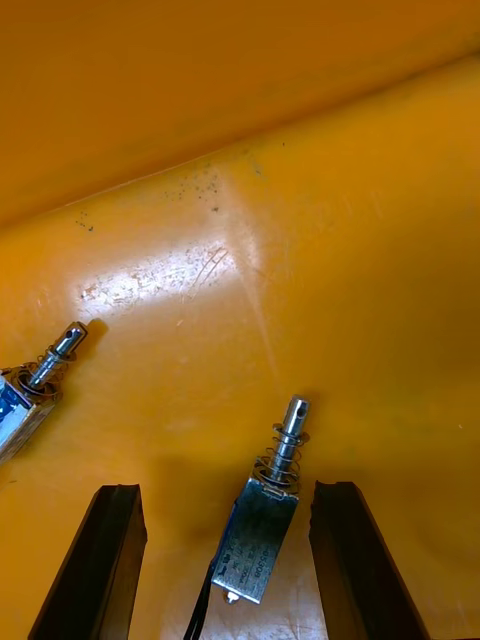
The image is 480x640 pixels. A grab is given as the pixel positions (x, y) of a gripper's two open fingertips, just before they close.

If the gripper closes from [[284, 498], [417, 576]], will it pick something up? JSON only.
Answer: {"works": false, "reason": "finger_hits_object"}

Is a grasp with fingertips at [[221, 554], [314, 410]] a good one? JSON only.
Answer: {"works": false, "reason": "too_narrow"}

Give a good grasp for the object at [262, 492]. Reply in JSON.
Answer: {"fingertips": [[211, 452], [339, 529]]}

